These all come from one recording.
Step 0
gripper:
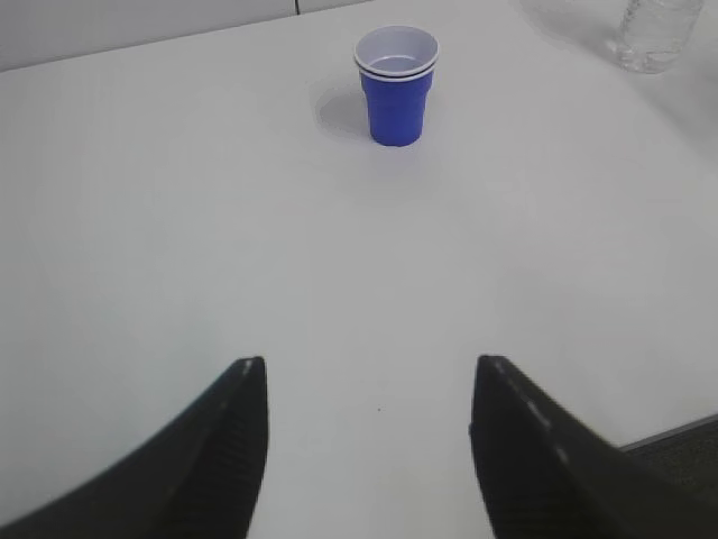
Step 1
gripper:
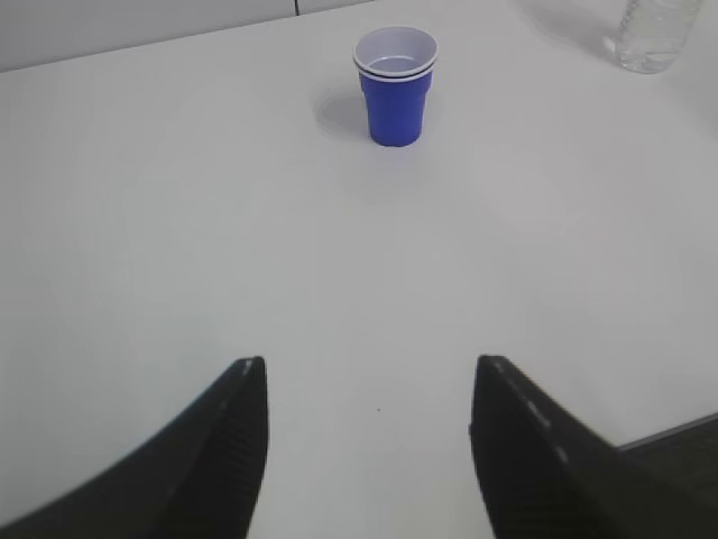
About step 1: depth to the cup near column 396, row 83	46 cm
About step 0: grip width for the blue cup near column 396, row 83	6 cm
